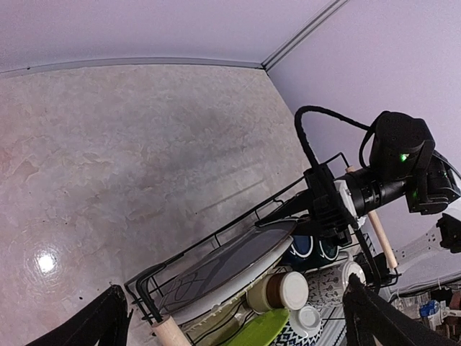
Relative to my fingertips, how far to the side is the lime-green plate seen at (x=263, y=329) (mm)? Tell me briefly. About 47 millimeters right.
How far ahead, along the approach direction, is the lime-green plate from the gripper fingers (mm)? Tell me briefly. Looks like 131 millimeters.
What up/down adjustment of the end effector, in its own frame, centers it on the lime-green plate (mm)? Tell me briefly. Roughly 266 millimeters down.
